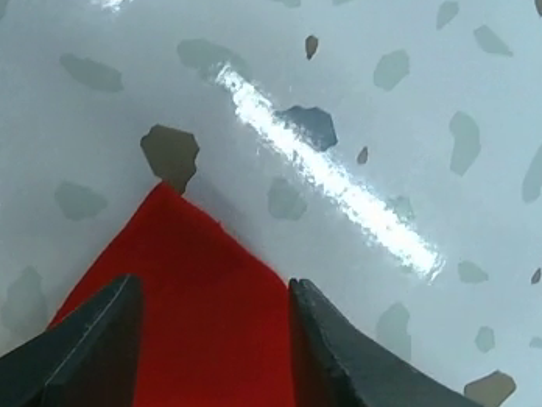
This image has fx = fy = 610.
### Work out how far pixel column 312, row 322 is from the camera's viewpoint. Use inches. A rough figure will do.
roughly 4in

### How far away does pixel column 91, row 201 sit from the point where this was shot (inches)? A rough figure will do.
roughly 6in

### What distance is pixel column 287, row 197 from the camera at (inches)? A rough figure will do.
roughly 7in

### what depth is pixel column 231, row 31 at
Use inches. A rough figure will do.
roughly 6in

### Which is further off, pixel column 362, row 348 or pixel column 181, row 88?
pixel column 181, row 88

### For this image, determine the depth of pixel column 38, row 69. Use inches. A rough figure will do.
roughly 6in

